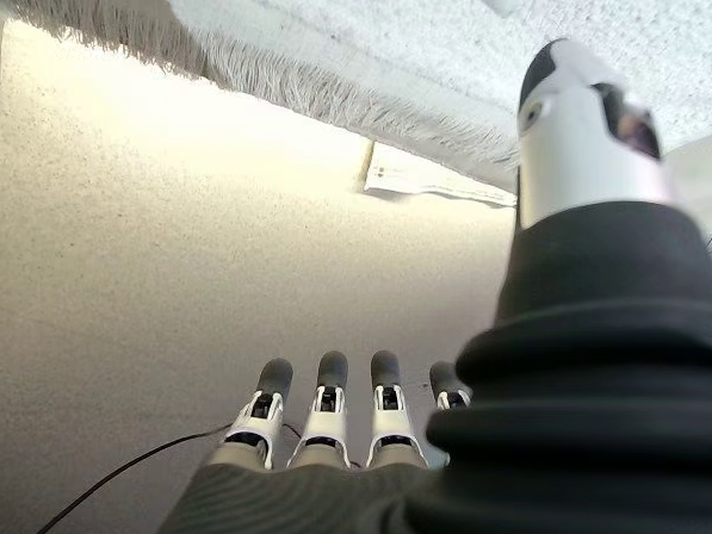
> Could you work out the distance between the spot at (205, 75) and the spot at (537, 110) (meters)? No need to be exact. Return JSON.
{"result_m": 0.21}
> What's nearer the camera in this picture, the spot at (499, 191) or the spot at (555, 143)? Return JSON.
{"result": "spot at (555, 143)"}
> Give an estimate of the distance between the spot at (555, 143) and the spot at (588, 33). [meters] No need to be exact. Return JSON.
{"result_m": 0.21}
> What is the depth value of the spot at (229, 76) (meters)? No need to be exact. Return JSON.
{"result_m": 0.22}
